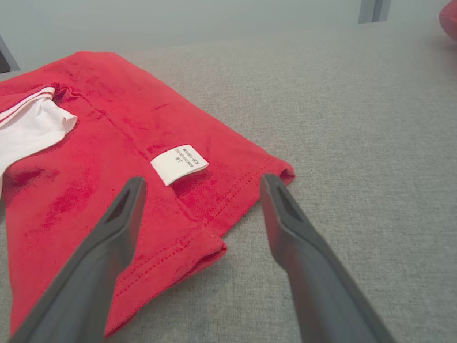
### teleop here, will the small white printed care label fit between the pads at 6 cm open? (Y/N)
Y

